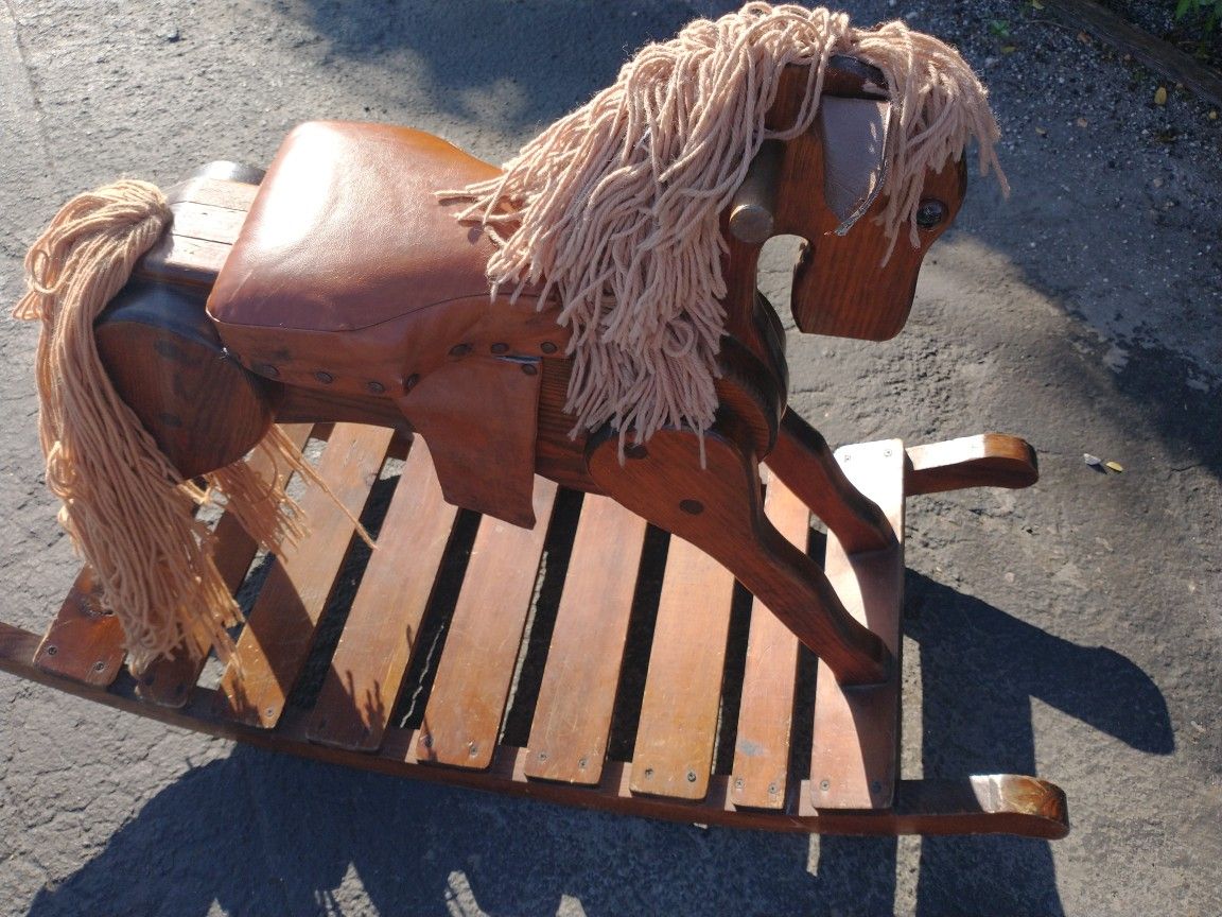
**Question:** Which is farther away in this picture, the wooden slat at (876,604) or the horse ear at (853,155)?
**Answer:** That would be the wooden slat.

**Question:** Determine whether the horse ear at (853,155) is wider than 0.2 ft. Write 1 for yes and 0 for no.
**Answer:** 0

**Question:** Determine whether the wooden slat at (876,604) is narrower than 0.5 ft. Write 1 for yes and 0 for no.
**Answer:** 1

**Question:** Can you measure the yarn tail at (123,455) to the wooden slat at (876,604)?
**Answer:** About 2.4 ft.

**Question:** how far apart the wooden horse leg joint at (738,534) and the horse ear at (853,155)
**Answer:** Close to 1.1 ft.

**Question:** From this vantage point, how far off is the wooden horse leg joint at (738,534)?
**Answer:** That's 4.1 ft.

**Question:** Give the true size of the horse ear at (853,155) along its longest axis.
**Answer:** It's about 0.3 ft long.

